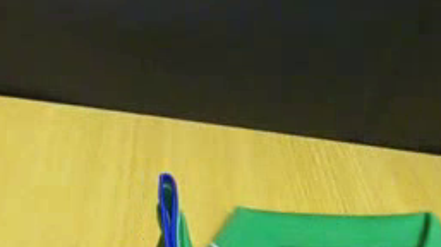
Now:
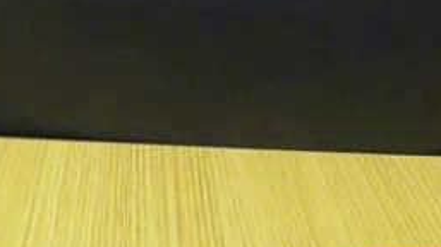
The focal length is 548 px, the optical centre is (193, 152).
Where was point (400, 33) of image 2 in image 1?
[317, 44]
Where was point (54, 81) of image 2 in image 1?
[54, 61]
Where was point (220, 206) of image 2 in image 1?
[163, 160]
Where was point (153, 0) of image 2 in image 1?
[131, 9]
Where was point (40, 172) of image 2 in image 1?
[37, 126]
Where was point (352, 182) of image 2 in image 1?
[268, 154]
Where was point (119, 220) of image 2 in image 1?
[89, 163]
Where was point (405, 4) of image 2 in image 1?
[322, 23]
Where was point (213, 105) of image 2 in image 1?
[170, 87]
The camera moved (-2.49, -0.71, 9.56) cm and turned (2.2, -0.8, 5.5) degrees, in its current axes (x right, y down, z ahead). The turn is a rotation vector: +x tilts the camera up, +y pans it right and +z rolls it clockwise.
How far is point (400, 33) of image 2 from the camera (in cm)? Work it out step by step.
In image 1: (317, 44)
Lens distortion: too large to triangulate
Depth by eye: about 25.6 cm
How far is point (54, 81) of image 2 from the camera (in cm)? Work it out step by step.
In image 1: (54, 61)
Lens distortion: too large to triangulate
Depth by eye: about 25.8 cm
